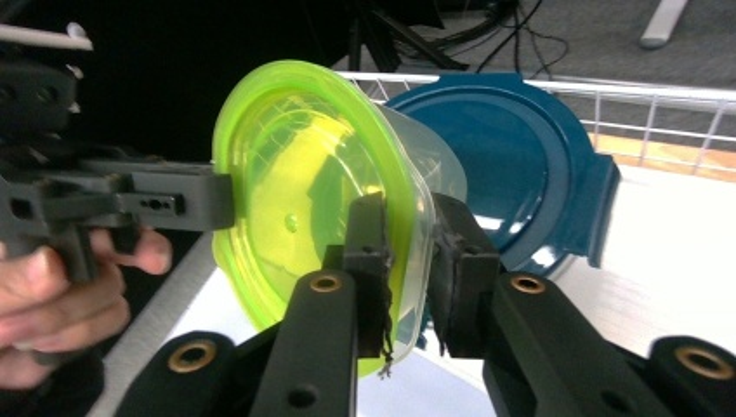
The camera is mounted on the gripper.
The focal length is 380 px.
Seen from the camera, the surface at (26,125) lies at a depth of 17.2 cm.
distance from the surface at (639,204) to the surface at (315,174) is roughly 39.2 cm
Checking the surface at (538,353) against the surface at (446,313), the one with less depth is the surface at (538,353).
